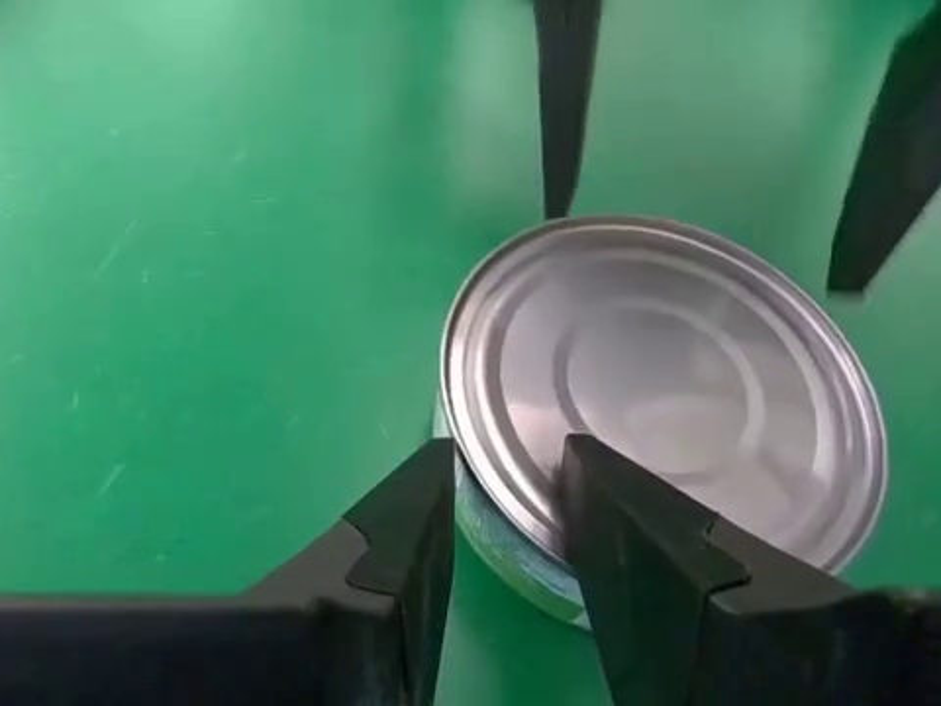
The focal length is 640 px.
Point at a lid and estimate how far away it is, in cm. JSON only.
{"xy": [636, 336], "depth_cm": 12.2}
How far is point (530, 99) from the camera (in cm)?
16.5
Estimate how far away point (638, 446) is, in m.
0.112
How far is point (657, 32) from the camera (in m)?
0.184
